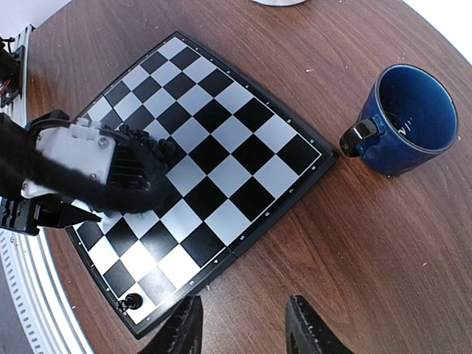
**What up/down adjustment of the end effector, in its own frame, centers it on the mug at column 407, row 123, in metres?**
It's 0.05 m up in the gripper's frame.

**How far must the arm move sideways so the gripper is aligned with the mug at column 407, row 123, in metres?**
Looks like 0.18 m right.

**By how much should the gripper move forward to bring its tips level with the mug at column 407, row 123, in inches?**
7 in.

